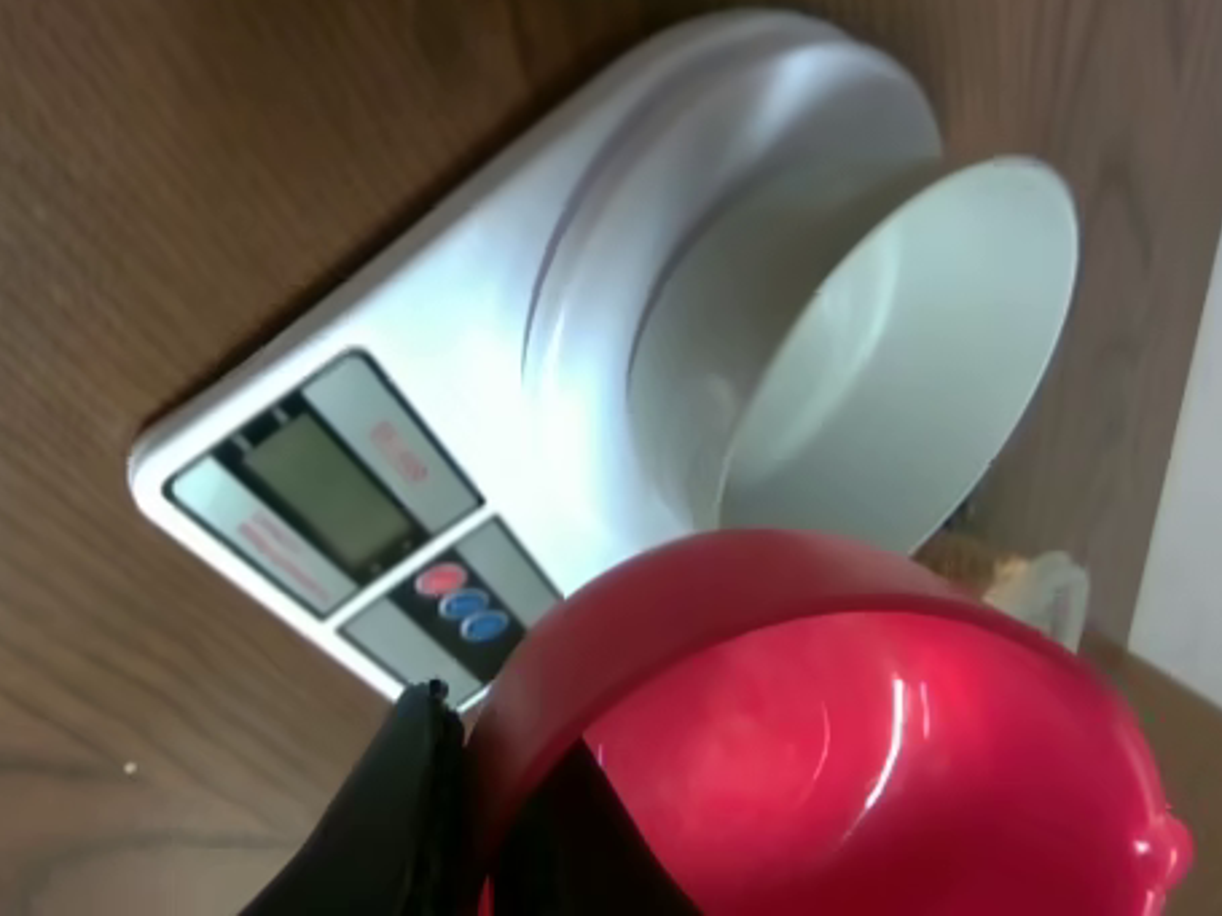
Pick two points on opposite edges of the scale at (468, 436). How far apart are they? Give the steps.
Actual size ≈ 19.0 cm
Edges: (326, 648), (940, 165)
Size in pixels = √((940 - 326)² + (648 - 165)²) = 781 px
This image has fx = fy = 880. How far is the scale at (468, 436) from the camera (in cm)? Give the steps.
Distance from the camera = focal length × actual size / size in pixels = 880 × 19.0 / 781 = 21.4 cm
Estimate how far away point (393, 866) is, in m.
0.059
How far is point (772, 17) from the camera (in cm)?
21.2
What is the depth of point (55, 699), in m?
0.223
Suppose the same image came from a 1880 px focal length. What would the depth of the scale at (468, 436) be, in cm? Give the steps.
Distance from the camera = focal length × actual size / size in pixels = 1880 × 19.0 / 781 = 45.7 cm
